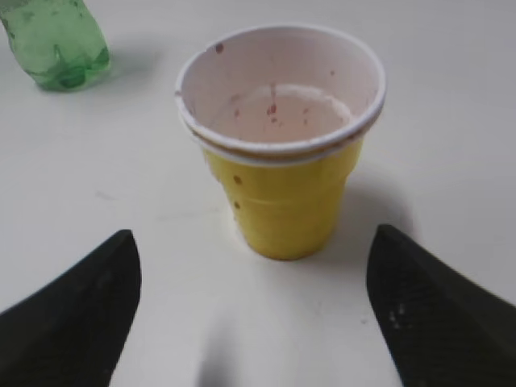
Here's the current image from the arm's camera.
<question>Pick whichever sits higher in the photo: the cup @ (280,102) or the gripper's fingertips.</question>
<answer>the cup @ (280,102)</answer>
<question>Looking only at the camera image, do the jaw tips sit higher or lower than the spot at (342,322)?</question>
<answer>higher</answer>
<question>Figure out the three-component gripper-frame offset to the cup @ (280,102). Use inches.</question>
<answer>0.5 inches to the right, then 1.3 inches up, then 2.8 inches forward</answer>
